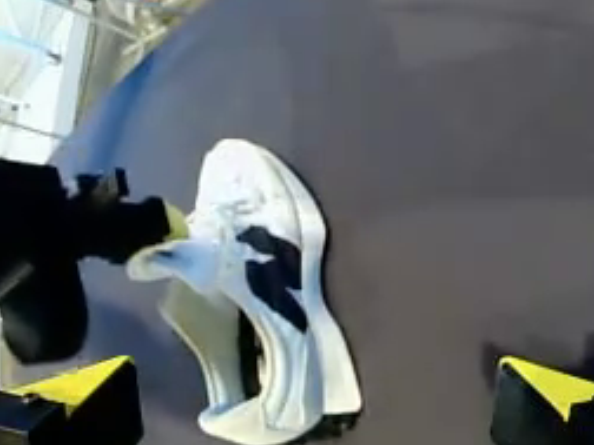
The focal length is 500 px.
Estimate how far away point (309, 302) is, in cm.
40.4
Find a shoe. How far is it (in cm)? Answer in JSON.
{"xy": [246, 262], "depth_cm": 38.2}
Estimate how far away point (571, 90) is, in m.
0.322
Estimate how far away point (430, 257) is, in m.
0.368
